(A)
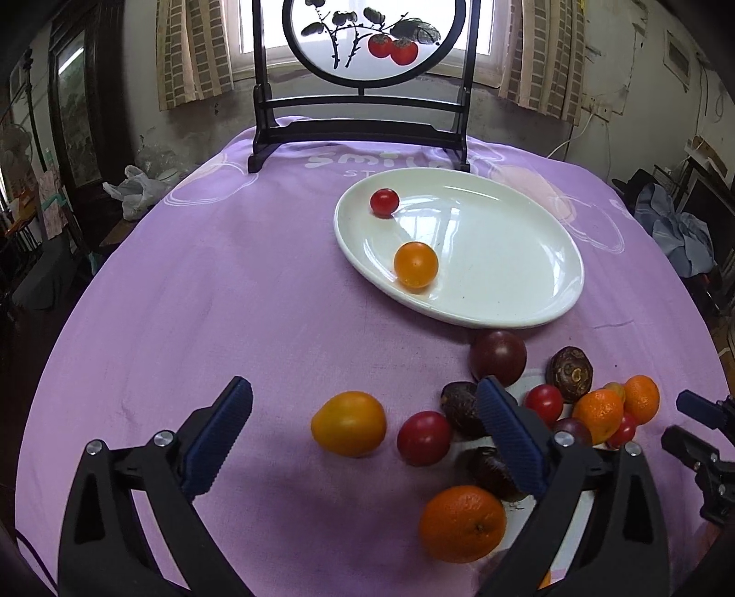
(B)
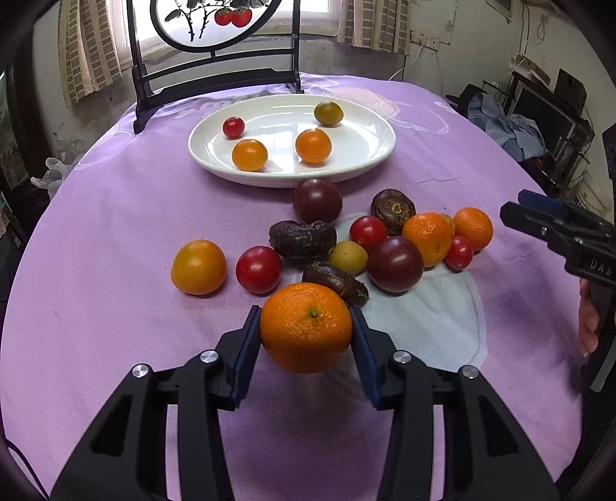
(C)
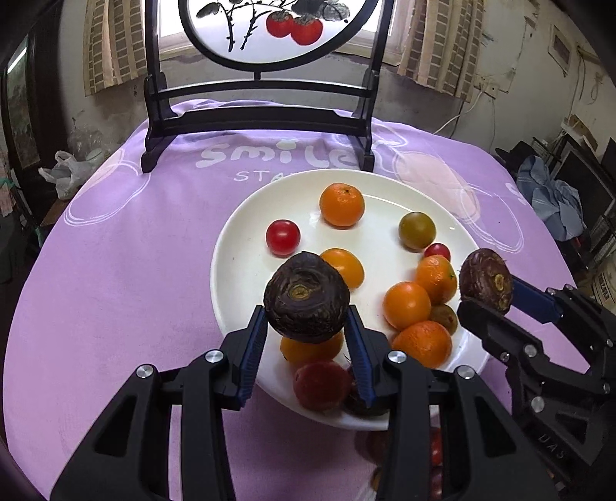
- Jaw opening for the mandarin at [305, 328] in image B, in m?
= 0.042
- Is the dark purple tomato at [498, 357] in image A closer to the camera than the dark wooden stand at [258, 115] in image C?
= Yes.
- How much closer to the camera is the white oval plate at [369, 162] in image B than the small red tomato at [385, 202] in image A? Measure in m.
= 0.079
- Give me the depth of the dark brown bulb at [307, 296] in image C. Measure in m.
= 0.110
